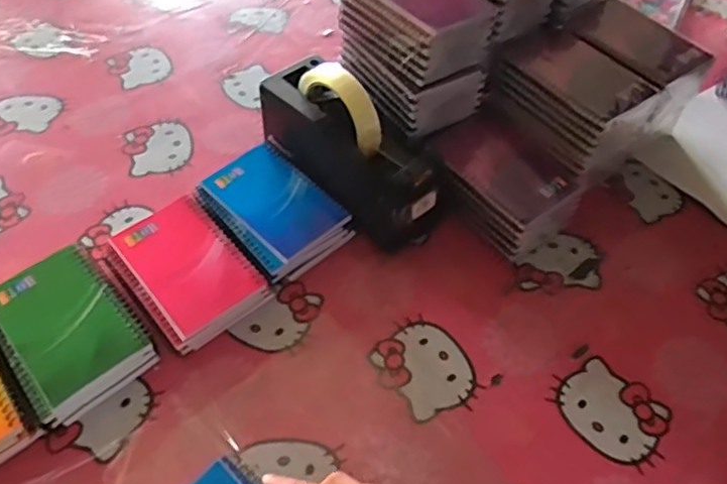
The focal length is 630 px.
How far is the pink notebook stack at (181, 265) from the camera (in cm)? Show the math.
Opposite edges: (148, 217), (231, 326)
Real size ≈ 12.3 cm
Size in the image = √((231 - 148)² + (326 - 217)²) = 137 px
Depth = focal length × real size / size in the image = 630 × 12.3 / 137 = 56.6 cm
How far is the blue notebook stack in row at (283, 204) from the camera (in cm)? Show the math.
Opposite edges: (232, 161), (318, 255)
Real size ≈ 12.4 cm
Size in the image = √((318 - 232)² + (255 - 161)²) = 127 px
Depth = focal length × real size / size in the image = 630 × 12.4 / 127 = 61.5 cm
